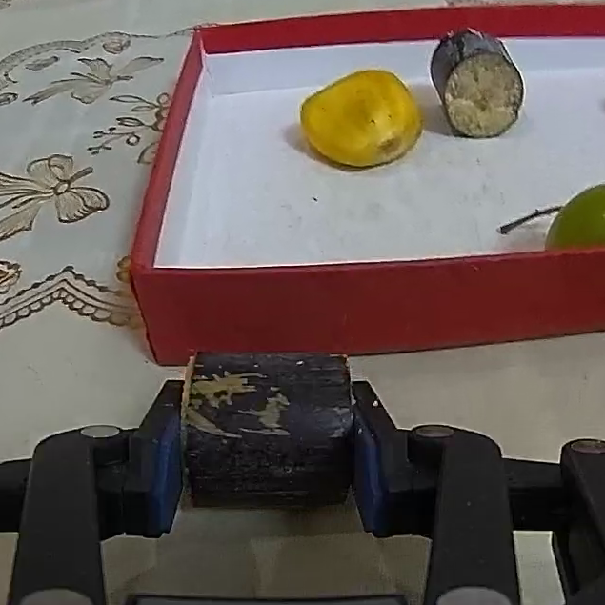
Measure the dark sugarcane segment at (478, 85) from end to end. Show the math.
Actual size ≈ 4.6 cm
Edges: (457, 30), (498, 134)
Apparent size = √((498 - 457)² + (134 - 30)²) = 112 px
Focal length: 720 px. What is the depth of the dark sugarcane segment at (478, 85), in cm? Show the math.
Depth = focal length × actual size / apparent size = 720 × 4.6 / 112 = 29.6 cm
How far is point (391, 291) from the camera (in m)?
0.175
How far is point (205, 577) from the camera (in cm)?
13.8
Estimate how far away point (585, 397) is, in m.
0.169
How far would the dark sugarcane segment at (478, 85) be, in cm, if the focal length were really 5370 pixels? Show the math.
Depth = focal length × actual size / apparent size = 5370 × 4.6 / 112 = 220.6 cm
